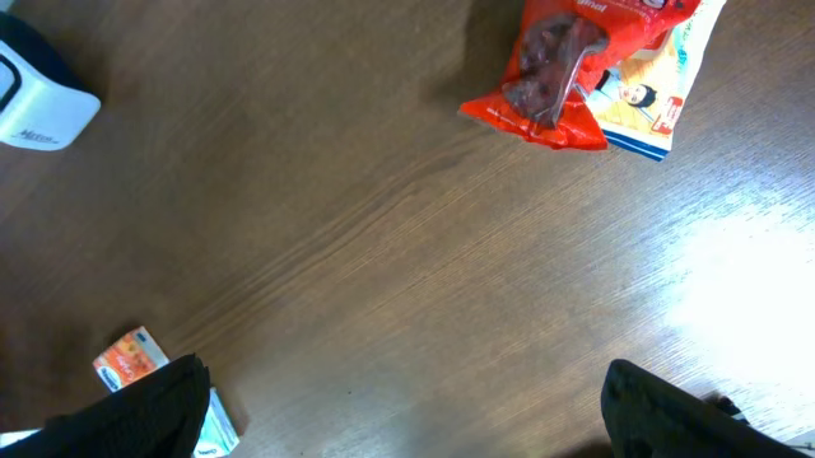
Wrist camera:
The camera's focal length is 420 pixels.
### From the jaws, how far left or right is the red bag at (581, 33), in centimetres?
Centering the tool tip on the red bag calls for a sideways translation of 11.1 cm to the right.

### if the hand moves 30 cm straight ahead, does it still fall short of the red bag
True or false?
false

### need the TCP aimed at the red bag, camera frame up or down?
To line up on the red bag, the camera view shows the gripper should go up.

